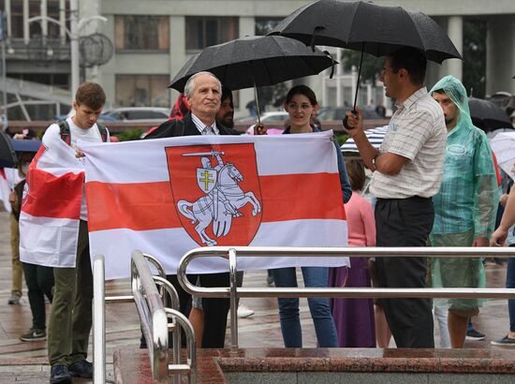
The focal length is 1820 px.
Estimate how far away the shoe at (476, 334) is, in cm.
1582.8
